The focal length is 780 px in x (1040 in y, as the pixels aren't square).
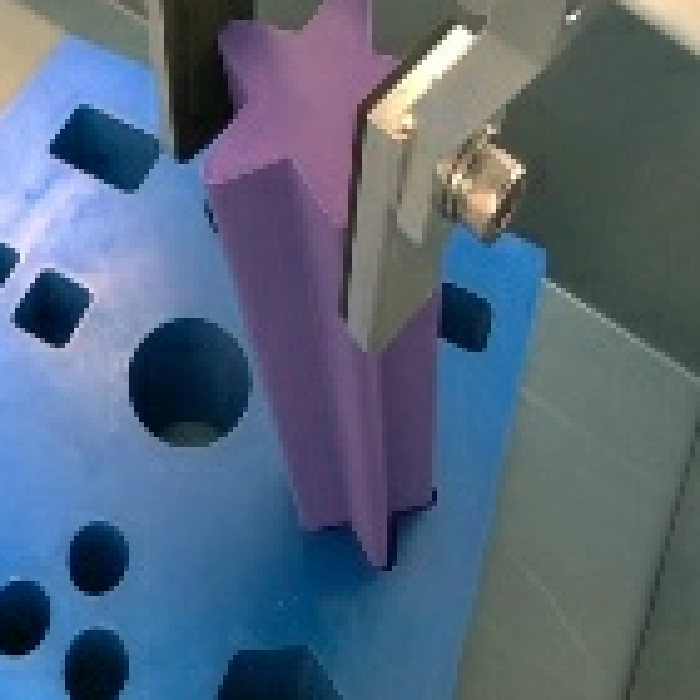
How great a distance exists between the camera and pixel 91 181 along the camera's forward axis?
304 millimetres

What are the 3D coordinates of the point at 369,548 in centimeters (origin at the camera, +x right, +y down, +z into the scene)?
(0.5, 4.5, 23.5)

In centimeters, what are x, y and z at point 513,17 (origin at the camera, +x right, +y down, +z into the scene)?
(2.0, -3.0, 9.7)

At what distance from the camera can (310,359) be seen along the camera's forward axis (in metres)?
0.176

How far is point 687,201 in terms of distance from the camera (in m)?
0.349

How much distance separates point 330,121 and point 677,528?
0.802 feet

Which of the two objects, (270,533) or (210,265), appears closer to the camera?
(270,533)

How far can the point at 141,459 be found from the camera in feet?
0.816

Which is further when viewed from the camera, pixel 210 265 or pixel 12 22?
pixel 12 22

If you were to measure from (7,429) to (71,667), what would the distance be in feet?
0.213

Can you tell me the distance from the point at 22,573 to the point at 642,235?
11.13 inches

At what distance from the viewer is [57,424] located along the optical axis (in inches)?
9.81

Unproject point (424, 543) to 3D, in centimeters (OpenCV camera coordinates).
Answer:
(2.3, 4.6, 25.2)

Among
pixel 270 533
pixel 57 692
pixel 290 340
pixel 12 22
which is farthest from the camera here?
pixel 12 22

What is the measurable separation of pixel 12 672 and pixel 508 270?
0.213 meters

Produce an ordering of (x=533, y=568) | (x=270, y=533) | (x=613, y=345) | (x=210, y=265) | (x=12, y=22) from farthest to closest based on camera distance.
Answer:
(x=12, y=22), (x=613, y=345), (x=533, y=568), (x=210, y=265), (x=270, y=533)

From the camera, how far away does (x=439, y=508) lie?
10.21 inches

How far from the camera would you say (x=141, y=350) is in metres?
0.273

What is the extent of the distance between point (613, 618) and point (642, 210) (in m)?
0.136

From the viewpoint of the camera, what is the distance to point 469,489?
26.6 centimetres

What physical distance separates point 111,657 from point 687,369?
0.278 meters

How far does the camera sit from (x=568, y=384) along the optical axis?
0.362 metres

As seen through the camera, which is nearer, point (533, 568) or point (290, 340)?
point (290, 340)
